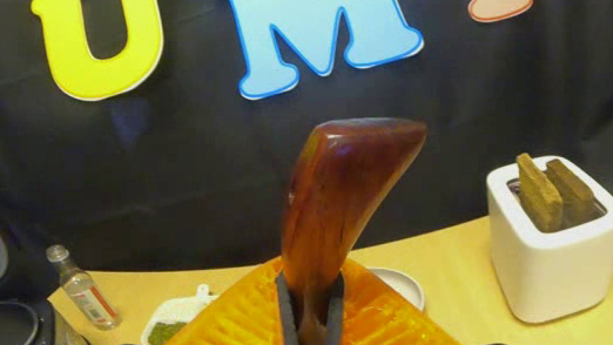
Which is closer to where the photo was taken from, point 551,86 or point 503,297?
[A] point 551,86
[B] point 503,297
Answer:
B
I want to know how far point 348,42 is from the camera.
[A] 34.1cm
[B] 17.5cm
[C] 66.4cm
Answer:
C
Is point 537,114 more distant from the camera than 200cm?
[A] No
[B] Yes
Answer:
A
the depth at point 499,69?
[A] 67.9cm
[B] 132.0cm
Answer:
A
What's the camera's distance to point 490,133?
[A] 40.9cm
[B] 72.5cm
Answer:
B
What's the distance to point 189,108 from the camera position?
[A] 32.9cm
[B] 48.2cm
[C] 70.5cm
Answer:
C
